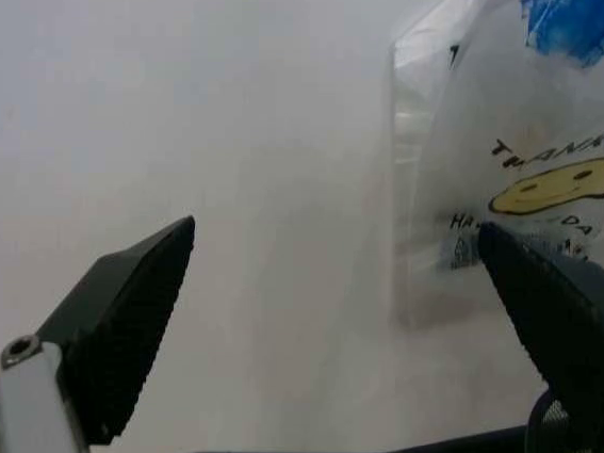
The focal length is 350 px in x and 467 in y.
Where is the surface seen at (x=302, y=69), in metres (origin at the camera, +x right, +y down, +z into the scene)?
(0.000, -0.143, 0.419)

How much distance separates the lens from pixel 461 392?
20.80 inches

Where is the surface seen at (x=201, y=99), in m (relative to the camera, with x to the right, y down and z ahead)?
(-0.121, -0.115, 0.417)

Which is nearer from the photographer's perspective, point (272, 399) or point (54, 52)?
point (54, 52)

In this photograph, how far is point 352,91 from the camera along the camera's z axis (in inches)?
16.88

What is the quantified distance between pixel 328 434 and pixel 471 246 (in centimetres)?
29.3

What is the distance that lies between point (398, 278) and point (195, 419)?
32.8 cm

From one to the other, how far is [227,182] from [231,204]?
0.83 inches

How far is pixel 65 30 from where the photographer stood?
1.281ft

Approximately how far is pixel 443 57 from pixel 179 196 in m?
0.346

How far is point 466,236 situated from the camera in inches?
17.99

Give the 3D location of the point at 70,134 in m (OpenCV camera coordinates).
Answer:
(-0.276, -0.082, 0.413)

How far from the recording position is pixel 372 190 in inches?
17.89

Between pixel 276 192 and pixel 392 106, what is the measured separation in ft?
0.544

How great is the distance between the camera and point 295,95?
425 millimetres

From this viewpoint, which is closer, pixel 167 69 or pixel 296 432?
pixel 167 69

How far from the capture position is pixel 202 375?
0.489m

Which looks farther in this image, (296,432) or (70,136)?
(296,432)

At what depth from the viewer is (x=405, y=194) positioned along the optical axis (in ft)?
1.428

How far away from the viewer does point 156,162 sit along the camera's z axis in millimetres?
427

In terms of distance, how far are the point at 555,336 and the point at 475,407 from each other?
535mm
